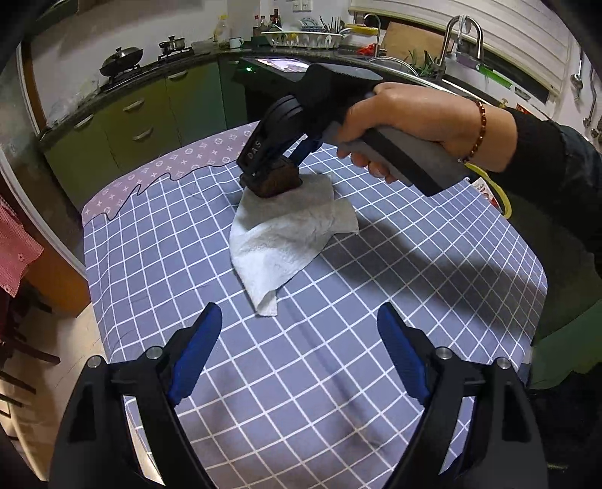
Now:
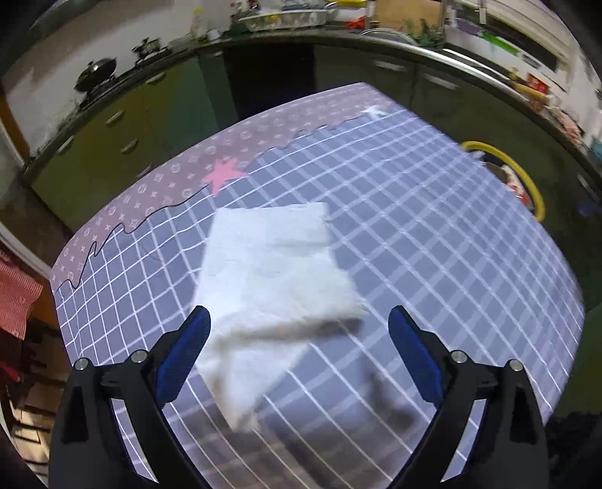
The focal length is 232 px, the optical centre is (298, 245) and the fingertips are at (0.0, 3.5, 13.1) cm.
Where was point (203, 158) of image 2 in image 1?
[240, 137]
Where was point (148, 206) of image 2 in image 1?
[194, 163]
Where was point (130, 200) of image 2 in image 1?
[177, 158]
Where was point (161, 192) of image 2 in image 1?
[205, 156]
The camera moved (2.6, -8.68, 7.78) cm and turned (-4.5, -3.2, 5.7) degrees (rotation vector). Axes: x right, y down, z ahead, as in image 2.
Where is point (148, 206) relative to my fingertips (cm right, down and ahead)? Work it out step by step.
Same point in image 1: (194, 163)
Lens distortion: too large to triangulate
Depth by eye: about 23.7 cm
Right of the camera: about -18.3 cm
Down from the camera: about -4.8 cm
From the fingertips = (right, down, depth) - fingertips = (-18.3, -4.8, 23.7) - (0.0, 3.5, 13.1) = (-18.3, -8.3, 10.6) cm
Would the fingertips close on that exact spot? no
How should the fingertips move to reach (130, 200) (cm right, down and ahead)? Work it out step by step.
Same point in image 1: (177, 158)
Lens distortion: too large to triangulate
Depth by eye: about 23.6 cm
Right of the camera: about -21.6 cm
Down from the camera: about -5.8 cm
From the fingertips = (right, down, depth) - fingertips = (-21.6, -5.8, 23.6) - (0.0, 3.5, 13.1) = (-21.6, -9.3, 10.5) cm
Would the fingertips close on that exact spot? no
